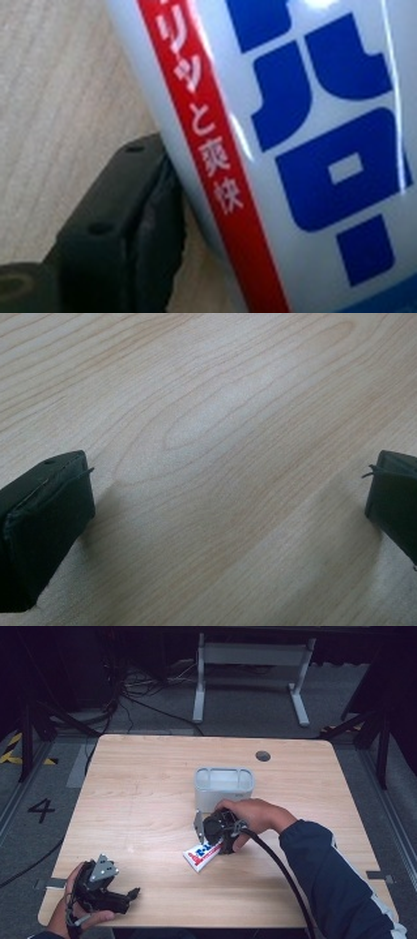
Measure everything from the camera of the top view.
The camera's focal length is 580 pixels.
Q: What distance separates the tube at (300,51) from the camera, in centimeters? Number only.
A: 6.6
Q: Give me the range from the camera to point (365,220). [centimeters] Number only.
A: 7.1
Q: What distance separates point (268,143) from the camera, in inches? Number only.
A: 2.7
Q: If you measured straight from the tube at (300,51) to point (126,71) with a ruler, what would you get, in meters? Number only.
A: 0.047
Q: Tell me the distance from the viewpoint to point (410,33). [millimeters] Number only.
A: 67
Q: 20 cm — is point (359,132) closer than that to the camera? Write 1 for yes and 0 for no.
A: 1
